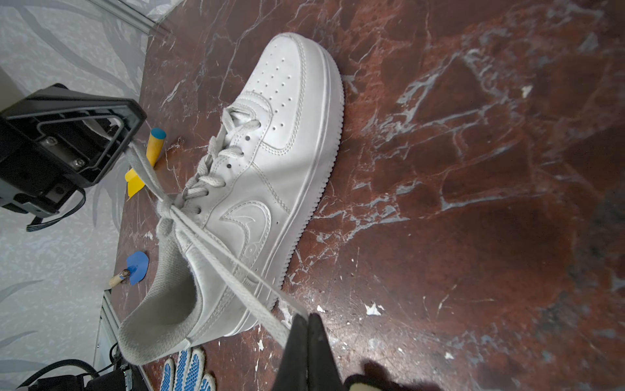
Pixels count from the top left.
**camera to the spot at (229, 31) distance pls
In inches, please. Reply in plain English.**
The spot at (229, 31) sits about 13.3 inches away.

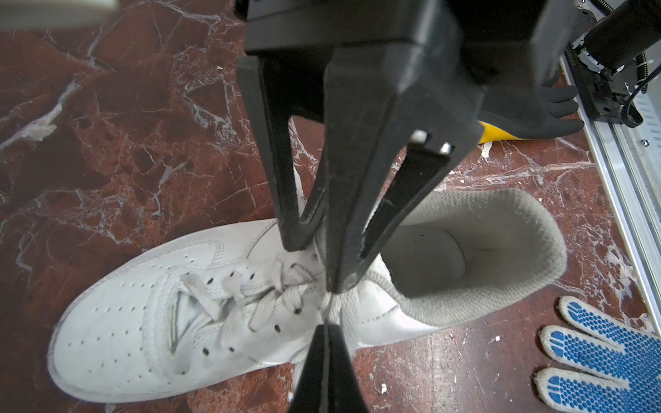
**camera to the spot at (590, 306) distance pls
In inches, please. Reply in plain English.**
The spot at (590, 306) sits about 9.0 inches away.

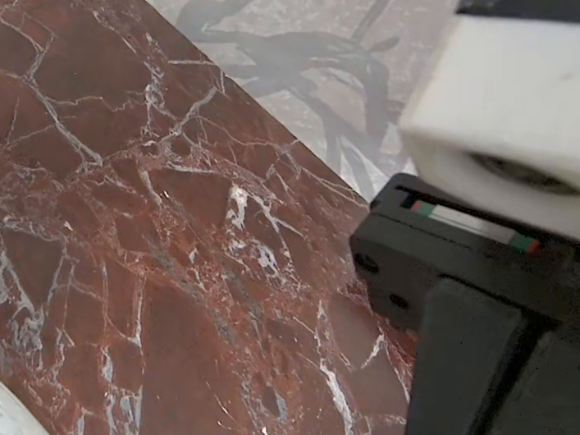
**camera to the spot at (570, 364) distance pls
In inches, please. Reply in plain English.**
The spot at (570, 364) sits about 5.7 inches away.

